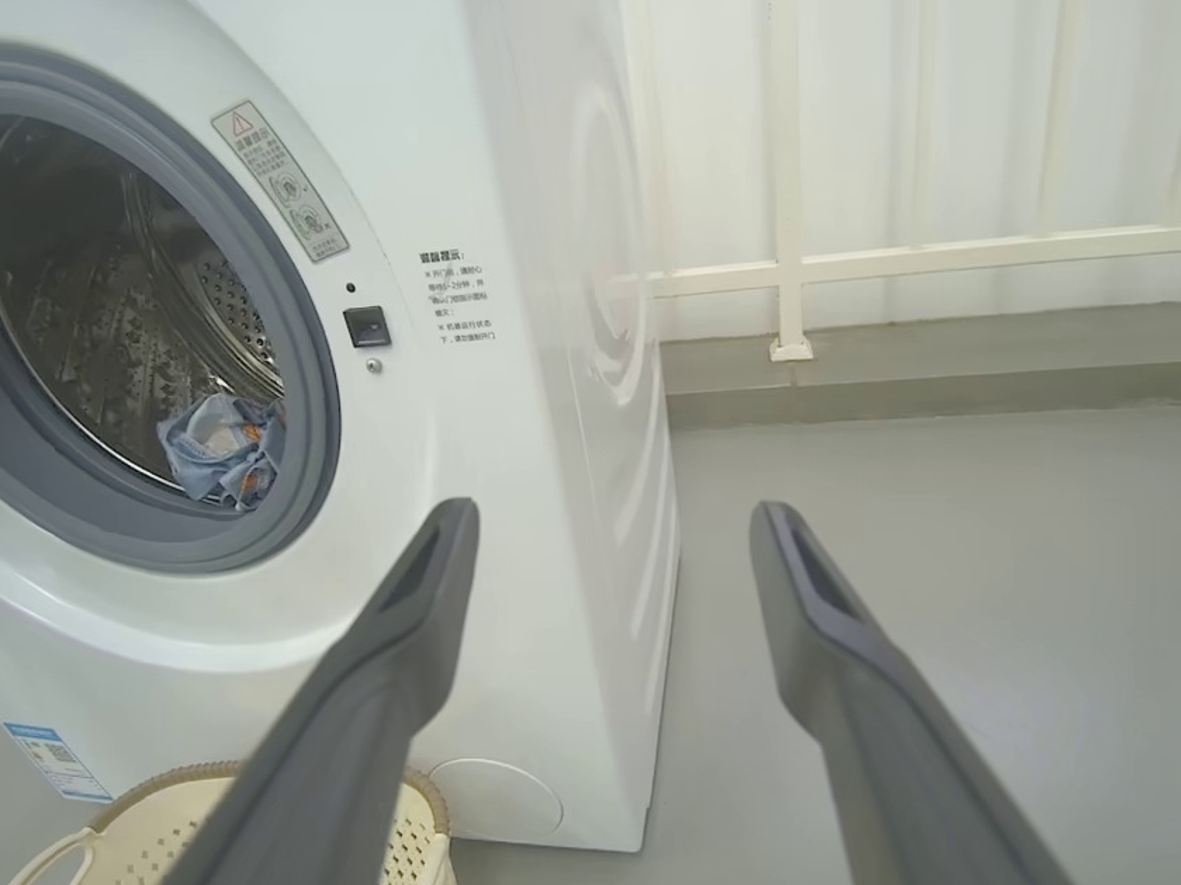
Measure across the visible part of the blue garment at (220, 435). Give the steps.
Physical size ≈ 8.2 cm
Edges: (209, 495), (228, 395)
Size in the image = √((228 - 209)² + (495 - 395)²) = 102 px
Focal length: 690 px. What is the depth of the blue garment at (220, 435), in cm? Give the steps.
Depth = focal length · physical size / size in the image = 690 · 8.2 / 102 = 55.5 cm
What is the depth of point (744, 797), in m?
0.618
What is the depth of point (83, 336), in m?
0.697
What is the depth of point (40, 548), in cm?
53.3
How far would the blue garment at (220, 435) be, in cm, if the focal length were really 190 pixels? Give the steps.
Depth = focal length · physical size / size in the image = 190 · 8.2 / 102 = 15.3 cm
